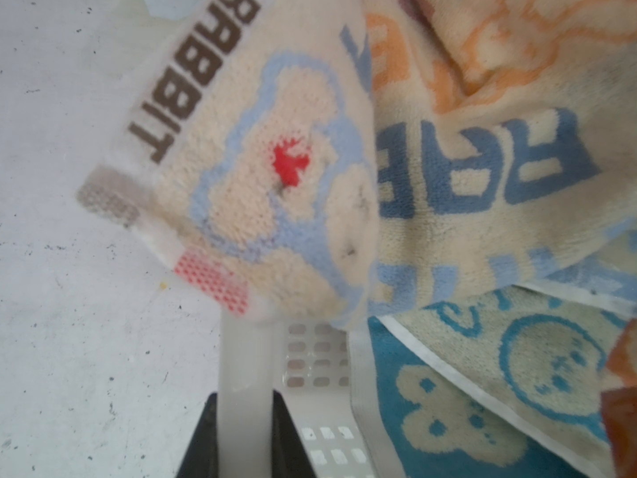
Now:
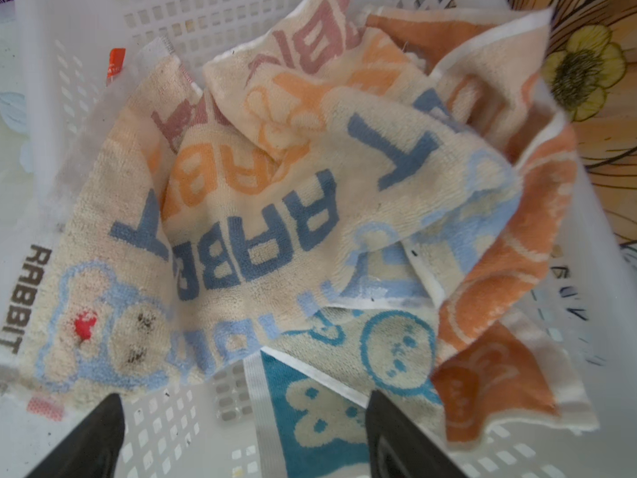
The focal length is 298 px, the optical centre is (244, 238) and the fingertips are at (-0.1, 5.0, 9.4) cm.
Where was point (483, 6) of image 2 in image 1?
out of view
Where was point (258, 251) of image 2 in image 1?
[465, 178]
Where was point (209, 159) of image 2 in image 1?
[396, 40]
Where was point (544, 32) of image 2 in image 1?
out of view
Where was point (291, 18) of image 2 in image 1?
out of view
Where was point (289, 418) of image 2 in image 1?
[396, 408]
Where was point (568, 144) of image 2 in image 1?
out of view
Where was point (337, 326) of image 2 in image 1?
[474, 314]
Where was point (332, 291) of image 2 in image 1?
[551, 265]
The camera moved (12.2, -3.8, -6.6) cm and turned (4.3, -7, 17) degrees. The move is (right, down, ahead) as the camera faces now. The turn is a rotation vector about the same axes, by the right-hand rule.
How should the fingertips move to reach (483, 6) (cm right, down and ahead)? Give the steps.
Same point in image 1: out of view, so can't triangulate
Depth ≈ 16.6 cm
Right of the camera ≈ 13.3 cm
Down from the camera ≈ -12.1 cm
Offset = (right, down, depth) - fingertips = (13.3, -12.1, 16.6) - (-0.1, 5.0, 9.4) = (13.4, -17.1, 7.2) cm
Between the fingers? no
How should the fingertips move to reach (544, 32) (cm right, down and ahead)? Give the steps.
Same point in image 1: out of view, so can't triangulate
Depth ≈ 13.4 cm
Right of the camera ≈ 13.4 cm
Down from the camera ≈ -8.7 cm
Offset = (right, down, depth) - fingertips = (13.4, -8.7, 13.4) - (-0.1, 5.0, 9.4) = (13.5, -13.7, 4.0) cm
Between the fingers? no
